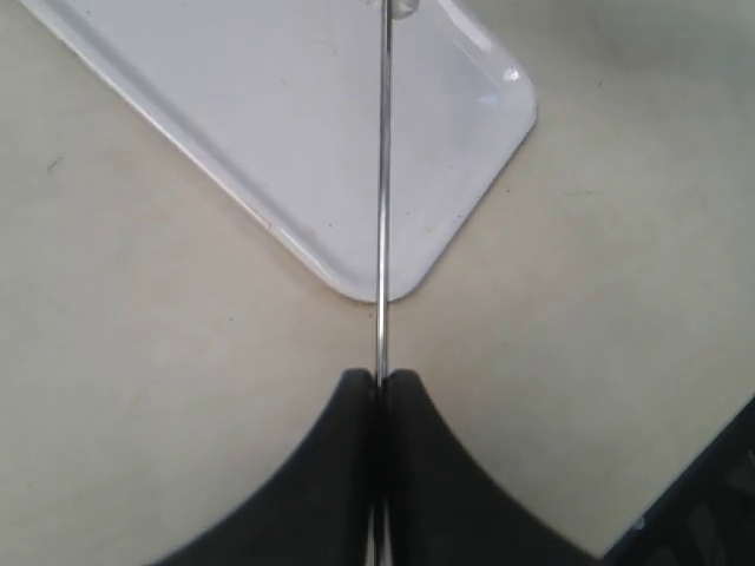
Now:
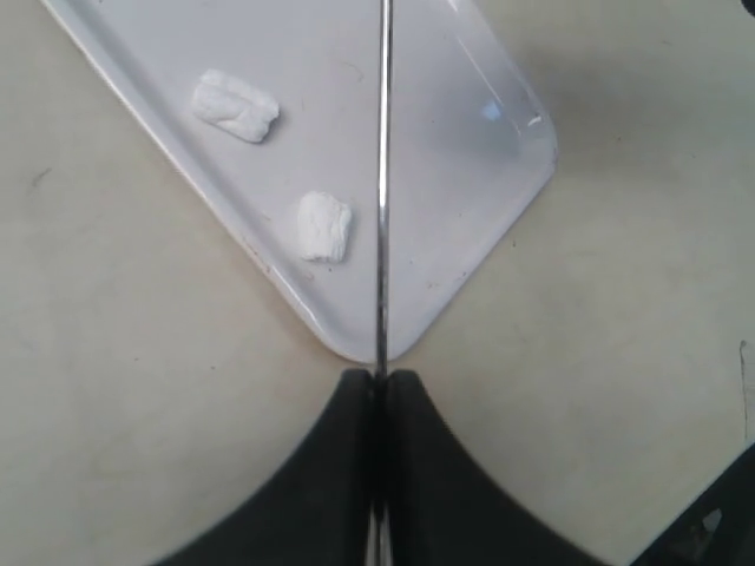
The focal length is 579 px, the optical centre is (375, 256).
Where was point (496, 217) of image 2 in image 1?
[484, 164]
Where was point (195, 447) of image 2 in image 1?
[226, 387]
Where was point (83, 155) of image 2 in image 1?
[92, 143]
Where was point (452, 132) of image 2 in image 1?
[431, 92]
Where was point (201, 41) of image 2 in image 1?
[184, 36]
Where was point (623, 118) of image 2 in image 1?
[601, 63]
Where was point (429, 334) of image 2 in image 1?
[434, 275]
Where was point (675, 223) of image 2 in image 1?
[670, 156]
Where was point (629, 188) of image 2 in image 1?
[617, 127]
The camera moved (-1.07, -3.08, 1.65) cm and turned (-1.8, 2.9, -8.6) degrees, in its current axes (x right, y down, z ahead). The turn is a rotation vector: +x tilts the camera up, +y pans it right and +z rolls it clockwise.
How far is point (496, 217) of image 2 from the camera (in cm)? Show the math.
Same point in image 1: (484, 164)
Lens distortion: small
Without the rotation = (484, 164) rotated by (1.8, -2.9, 8.6) degrees = (468, 161)
Shift in y = 161 − 217 = -56 px
Pixels from centre = 161 − 256 = -95 px
Depth = (focal length × move down − pixels from centre × move ahead) / shift = (579 × (-3.08) − (-95) × 1.65) / (-56) = (-1783.32 − (-156.75)) / (-56) = -1626.57 / (-56) = 29.0 cm
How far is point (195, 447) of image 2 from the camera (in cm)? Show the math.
Same point in image 1: (226, 387)
Lens distortion: small
Without the rotation = (226, 387) rotated by (1.8, -2.9, 8.6) degrees = (179, 344)
Shift in y = 344 − 447 = -103 px
Pixels from centre = 344 − 256 = 88 px
Depth = (focal length × move down − pixels from centre × move ahead) / shift = (579 × (-3.08) − 88 × 1.65) / (-103) = (-1783.32 − 145.2) / (-103) = -1928.52 / (-103) = 18.7 cm
